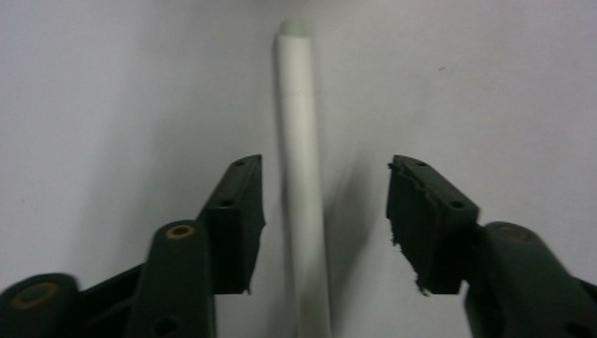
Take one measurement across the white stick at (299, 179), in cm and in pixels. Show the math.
True span ≈ 1.3 cm
Edges: (287, 181), (319, 178)
Span in pixels = √((319 − 287)² + (181 − 178)²) = 32 px
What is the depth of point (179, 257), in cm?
6.2
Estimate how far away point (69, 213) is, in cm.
13.0
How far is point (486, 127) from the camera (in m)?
0.12
